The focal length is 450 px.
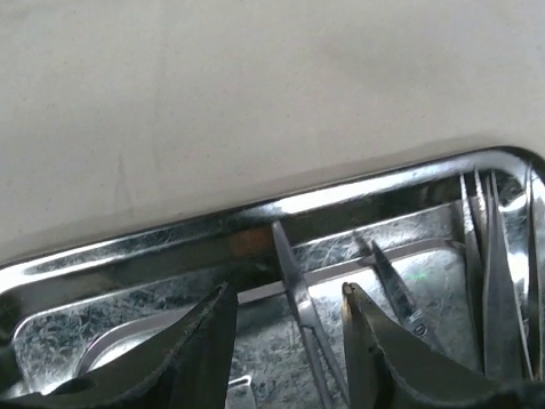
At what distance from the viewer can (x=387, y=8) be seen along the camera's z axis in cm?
16.7

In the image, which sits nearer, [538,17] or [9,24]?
[9,24]

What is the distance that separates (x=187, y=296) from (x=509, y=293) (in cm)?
13.6

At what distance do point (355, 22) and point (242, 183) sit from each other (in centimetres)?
7.4

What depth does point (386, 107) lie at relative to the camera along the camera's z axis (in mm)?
172

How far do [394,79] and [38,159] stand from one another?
0.429 ft

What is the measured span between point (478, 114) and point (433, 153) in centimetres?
2.6

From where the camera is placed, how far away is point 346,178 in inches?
6.73

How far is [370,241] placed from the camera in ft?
0.578

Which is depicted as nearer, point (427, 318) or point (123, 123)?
point (123, 123)

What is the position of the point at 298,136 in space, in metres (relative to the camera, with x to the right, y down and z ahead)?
(0.010, -0.025, 0.168)

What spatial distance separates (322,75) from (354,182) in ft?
0.137

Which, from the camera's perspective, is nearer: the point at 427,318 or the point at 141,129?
the point at 141,129

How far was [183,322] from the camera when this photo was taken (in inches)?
4.26

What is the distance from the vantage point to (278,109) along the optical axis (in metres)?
0.166

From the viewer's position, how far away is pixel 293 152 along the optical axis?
168 mm

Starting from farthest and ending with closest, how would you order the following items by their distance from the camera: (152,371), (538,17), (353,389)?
1. (538,17)
2. (353,389)
3. (152,371)

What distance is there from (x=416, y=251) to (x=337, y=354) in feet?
0.175

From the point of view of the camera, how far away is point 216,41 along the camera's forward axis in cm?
16.0

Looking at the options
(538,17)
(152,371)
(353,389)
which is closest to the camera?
(152,371)

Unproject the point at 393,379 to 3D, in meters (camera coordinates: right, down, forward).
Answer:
(0.020, 0.029, 0.070)

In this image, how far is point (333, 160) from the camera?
171 millimetres

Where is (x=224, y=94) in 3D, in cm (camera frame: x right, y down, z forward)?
(-1.7, -3.9, 16.2)
